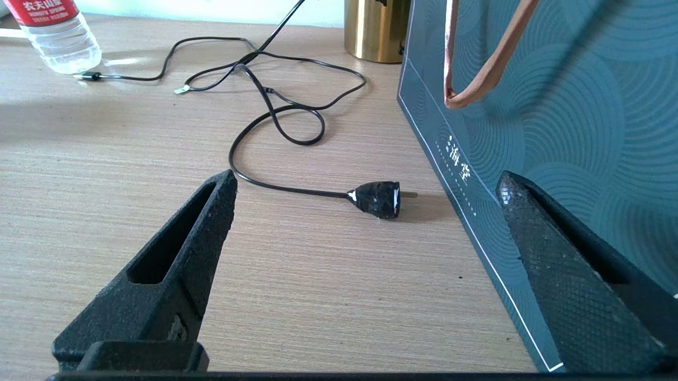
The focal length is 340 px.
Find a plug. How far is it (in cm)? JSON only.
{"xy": [375, 196], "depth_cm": 28.5}
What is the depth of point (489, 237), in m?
0.246
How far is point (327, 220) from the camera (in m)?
0.290
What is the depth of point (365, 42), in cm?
46.8
